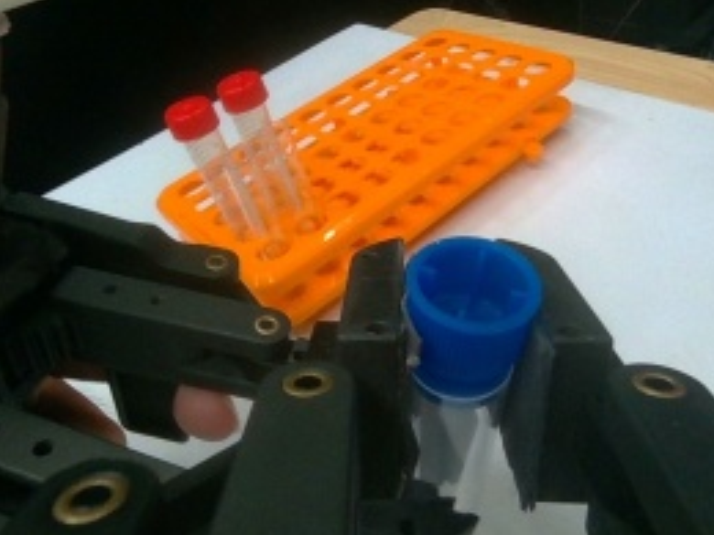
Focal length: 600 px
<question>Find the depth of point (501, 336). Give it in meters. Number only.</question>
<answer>0.079</answer>
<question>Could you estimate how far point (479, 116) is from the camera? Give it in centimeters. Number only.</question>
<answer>33.5</answer>
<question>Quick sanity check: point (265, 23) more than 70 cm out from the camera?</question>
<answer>Yes.</answer>
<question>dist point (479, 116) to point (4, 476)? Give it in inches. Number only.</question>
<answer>11.6</answer>
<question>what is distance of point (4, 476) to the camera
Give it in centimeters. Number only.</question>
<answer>9.4</answer>
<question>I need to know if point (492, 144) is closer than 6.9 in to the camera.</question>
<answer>No.</answer>
